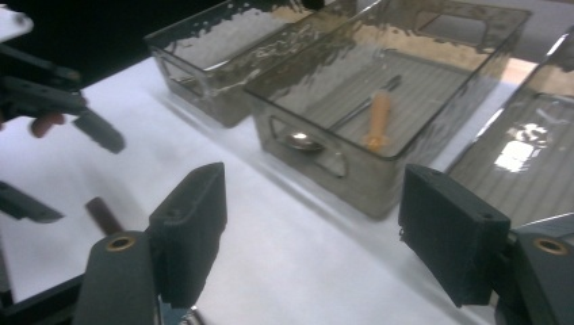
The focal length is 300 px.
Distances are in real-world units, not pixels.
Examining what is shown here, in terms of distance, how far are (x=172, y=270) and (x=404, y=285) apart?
7.31 inches

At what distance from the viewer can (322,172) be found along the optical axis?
0.252 meters

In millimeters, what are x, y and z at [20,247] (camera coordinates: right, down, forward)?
(-245, 78, 270)

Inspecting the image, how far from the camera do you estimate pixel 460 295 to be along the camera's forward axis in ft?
0.239

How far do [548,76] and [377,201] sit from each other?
0.253m

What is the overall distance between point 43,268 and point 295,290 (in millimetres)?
219

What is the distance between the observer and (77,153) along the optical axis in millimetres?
354

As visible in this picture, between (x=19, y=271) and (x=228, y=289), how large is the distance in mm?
189

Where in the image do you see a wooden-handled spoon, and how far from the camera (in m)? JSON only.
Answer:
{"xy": [375, 118], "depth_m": 0.302}

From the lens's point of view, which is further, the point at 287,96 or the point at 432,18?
the point at 432,18

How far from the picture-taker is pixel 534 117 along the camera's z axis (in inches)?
11.65

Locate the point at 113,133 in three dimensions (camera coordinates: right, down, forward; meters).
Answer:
(-0.145, -0.025, 0.245)

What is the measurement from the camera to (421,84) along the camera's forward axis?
0.357m

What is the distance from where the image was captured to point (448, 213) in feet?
0.247

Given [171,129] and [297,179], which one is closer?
[297,179]

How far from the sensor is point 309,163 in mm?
259

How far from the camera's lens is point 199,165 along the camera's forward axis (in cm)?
31.4

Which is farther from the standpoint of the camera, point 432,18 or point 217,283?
point 432,18
